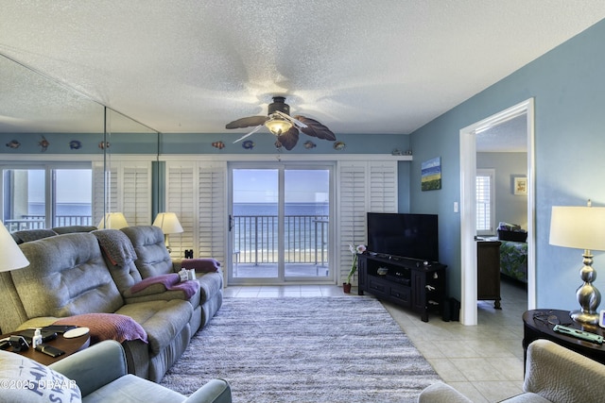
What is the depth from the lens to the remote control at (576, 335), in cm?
149.3
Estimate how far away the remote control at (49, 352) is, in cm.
141.1
